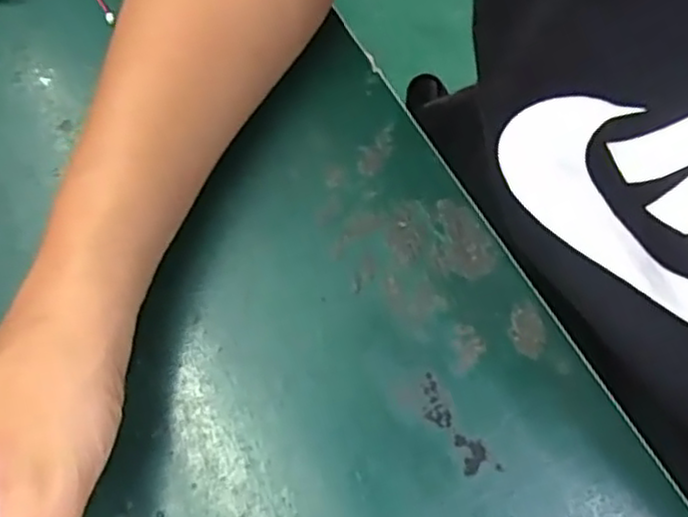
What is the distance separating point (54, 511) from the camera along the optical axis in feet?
0.73

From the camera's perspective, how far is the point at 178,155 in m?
0.30

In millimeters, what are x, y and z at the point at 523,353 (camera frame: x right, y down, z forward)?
(78, 41, 320)

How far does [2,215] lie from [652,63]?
0.29 meters

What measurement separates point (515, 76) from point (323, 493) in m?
0.18

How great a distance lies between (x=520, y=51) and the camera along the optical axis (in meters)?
0.27

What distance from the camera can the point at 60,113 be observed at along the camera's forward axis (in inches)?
14.03

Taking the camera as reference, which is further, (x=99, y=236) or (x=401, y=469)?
(x=401, y=469)

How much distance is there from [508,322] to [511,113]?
0.09m

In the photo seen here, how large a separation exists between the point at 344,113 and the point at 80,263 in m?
0.16

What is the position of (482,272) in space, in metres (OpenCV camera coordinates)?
(0.063, 0.006, 0.332)

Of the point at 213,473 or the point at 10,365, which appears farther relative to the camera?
the point at 213,473

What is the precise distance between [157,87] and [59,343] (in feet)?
0.37

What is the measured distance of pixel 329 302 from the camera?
1.075 ft

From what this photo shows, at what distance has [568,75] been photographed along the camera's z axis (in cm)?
25.1

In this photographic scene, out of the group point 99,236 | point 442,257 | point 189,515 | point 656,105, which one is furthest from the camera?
point 442,257

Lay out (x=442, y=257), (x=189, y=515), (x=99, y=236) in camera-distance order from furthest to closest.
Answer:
(x=442, y=257) → (x=189, y=515) → (x=99, y=236)

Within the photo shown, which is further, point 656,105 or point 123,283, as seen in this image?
point 123,283

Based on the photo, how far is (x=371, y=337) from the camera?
32.2 cm

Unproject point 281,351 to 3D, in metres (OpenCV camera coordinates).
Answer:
(-0.028, 0.041, 0.319)

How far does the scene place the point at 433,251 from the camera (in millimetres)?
337

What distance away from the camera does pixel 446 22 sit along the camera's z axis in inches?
48.42

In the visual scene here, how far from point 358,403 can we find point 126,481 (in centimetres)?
10.3
